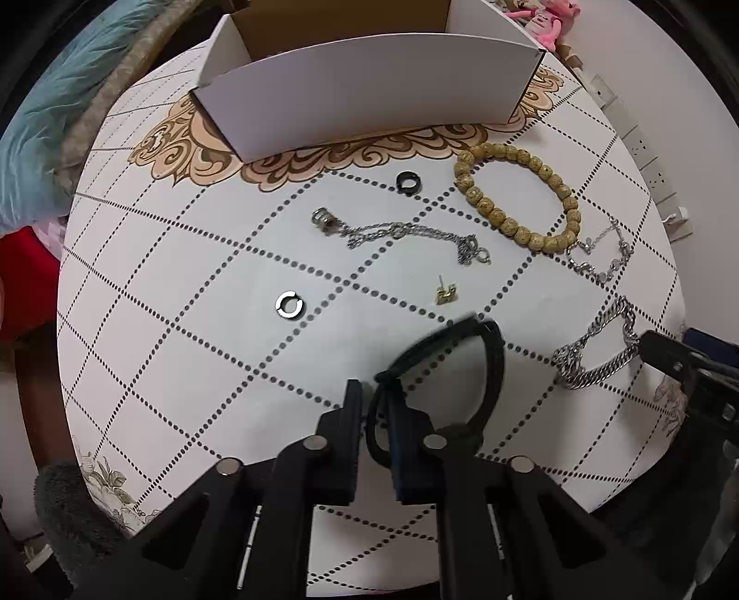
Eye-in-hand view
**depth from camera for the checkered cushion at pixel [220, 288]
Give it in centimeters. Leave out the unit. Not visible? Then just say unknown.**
unknown

**I'd like the distance from the camera to the point at [578, 398]. Give it in centimeters. Leave out the unit.**
12.2

**Give me the range from the camera to the box at pixel [365, 88]. Give it in centimeters. Leave out the unit. Not visible? Then just say unknown.**
12.5

**At which pixel can you see the desk, and how far away, in centimeters? Not visible? Then just say unknown.**
[185, 369], 12.7 centimetres

